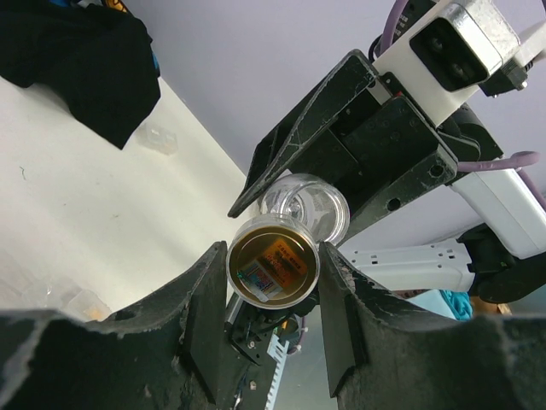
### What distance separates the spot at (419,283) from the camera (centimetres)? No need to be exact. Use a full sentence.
From the lens, the spot at (419,283) is about 46 centimetres away.

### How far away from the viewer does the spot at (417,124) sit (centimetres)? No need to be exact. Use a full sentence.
The spot at (417,124) appears at a camera distance of 20 centimetres.

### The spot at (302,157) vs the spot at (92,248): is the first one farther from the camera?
Nope

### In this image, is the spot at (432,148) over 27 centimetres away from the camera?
Nope

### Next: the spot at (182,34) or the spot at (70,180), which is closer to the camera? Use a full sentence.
Of the spot at (70,180) and the spot at (182,34), the one nearer the lens is the spot at (70,180).

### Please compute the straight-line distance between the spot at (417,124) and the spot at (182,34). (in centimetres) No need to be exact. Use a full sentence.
The distance separating the spot at (417,124) and the spot at (182,34) is roughly 63 centimetres.

